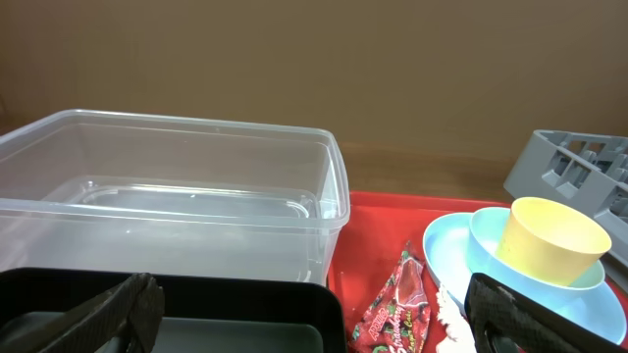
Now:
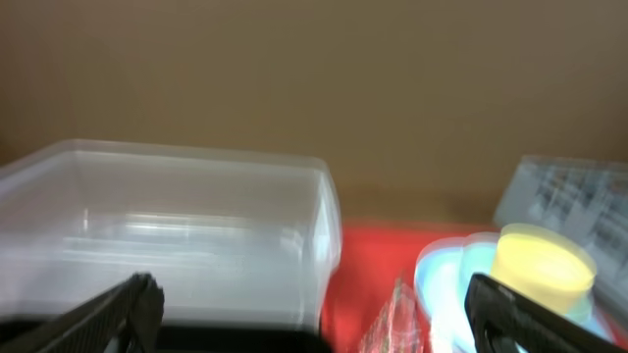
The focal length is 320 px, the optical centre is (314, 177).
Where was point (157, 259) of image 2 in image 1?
[162, 224]
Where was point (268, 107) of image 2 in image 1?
[272, 71]
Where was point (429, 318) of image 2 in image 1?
[437, 280]
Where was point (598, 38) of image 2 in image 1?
out of view
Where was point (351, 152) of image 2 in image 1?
[359, 118]
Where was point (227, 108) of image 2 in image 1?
[230, 72]
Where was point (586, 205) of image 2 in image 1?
[604, 171]
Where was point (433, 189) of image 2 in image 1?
[442, 157]
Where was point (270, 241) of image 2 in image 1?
[275, 206]
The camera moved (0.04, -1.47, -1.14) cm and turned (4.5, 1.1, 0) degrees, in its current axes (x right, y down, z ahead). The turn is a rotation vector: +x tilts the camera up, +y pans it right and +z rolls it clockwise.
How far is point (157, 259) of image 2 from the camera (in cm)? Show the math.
Match in image 1: (162, 224)
Lens distortion: small
Without the rotation = (162, 224) rotated by (-4.5, -1.1, 0) degrees = (152, 251)
Shift in y = 251 − 259 = -8 px, too small to triangulate
Estimated depth ≈ 36.2 cm
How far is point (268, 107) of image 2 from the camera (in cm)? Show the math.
Match in image 1: (272, 71)
Lens distortion: small
Without the rotation = (272, 71) rotated by (-4.5, -1.1, 0) degrees = (267, 98)
Shift in y = 98 − 107 = -9 px, too small to triangulate
Estimated depth ≈ 57.6 cm
